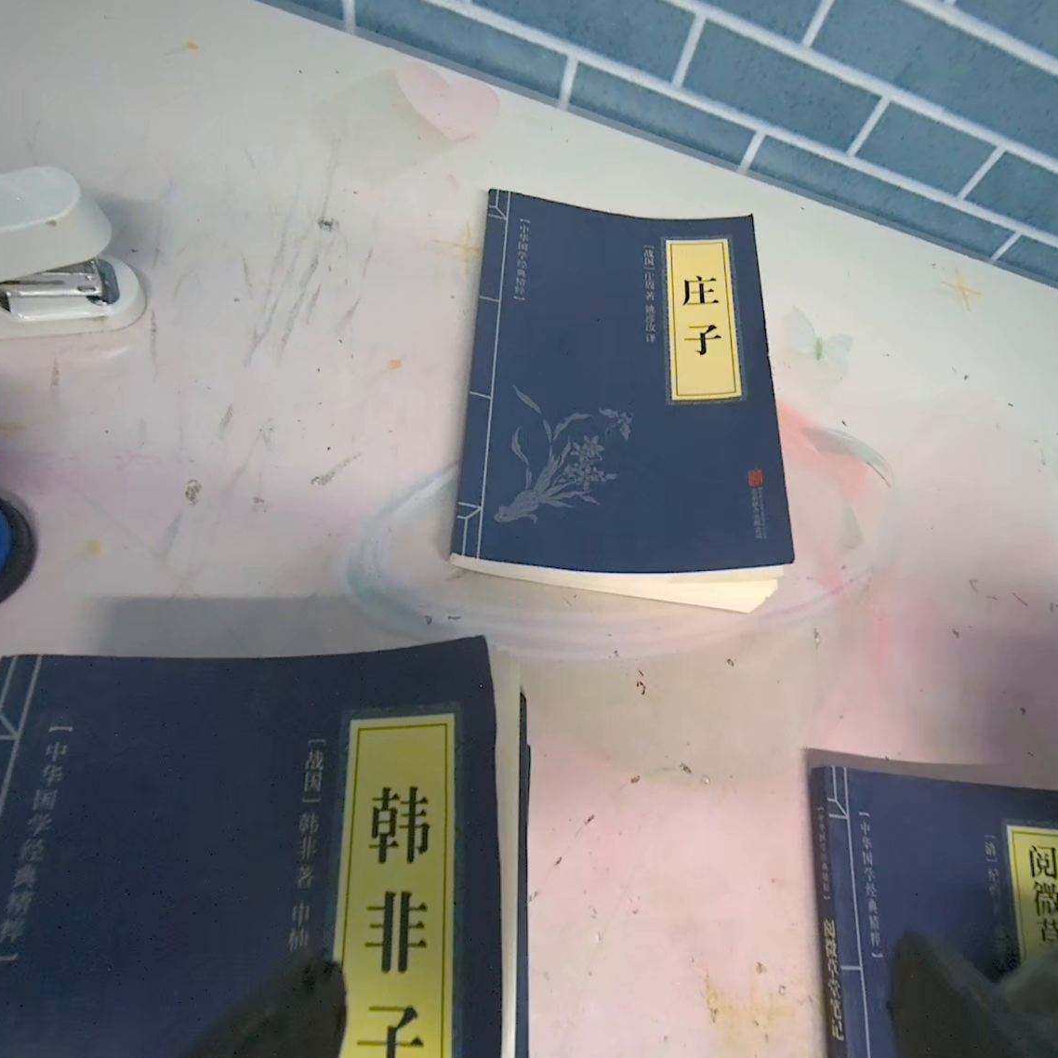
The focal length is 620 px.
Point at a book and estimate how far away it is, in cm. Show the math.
Position in the image: (619, 490)
Endpoints: (468, 384), (776, 417)
Apparent size = sqrt((776 - 468)**2 + (417 - 384)**2) = 310 px
Real size ~ 12.8 cm
Distance = focal length * real size / apparent size = 620 * 12.8 / 310 = 25.6 cm
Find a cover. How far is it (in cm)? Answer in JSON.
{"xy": [972, 866], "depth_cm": 25.7}
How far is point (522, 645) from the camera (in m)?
0.235
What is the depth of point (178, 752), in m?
0.147
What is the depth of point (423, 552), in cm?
23.6
